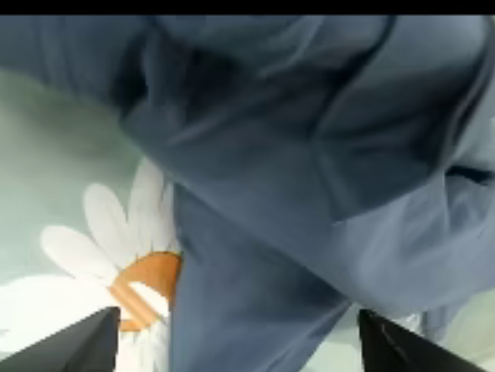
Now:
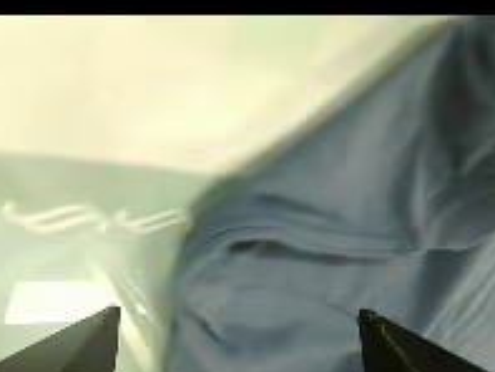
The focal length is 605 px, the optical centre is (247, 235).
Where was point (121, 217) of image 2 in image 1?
out of view
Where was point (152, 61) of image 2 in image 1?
out of view
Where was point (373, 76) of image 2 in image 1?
out of view
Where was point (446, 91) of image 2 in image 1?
out of view
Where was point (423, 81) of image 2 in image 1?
out of view
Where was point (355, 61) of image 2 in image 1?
out of view
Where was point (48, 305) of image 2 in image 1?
out of view
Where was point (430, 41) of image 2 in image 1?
out of view
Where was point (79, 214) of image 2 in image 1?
out of view
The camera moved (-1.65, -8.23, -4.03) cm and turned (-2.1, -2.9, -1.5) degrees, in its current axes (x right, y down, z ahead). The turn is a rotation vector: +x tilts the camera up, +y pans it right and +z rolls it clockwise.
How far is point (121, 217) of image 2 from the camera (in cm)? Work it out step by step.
Same point in image 1: out of view, so can't triangulate
Depth ≈ 19.8 cm
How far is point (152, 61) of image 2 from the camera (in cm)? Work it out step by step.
Same point in image 1: out of view, so can't triangulate
Depth ≈ 17.7 cm
